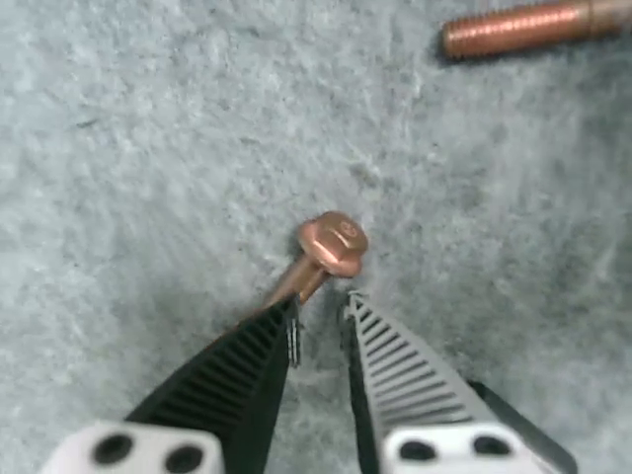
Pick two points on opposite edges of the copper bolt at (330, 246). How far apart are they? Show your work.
Actual size: about 2.7 cm
Edges: (306, 299), (345, 215)
Apparent size = sqrt((345 - 306)^2 + (299 - 215)^2) = 93 px
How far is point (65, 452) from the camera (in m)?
0.069
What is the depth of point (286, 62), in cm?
11.3
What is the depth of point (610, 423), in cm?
12.6
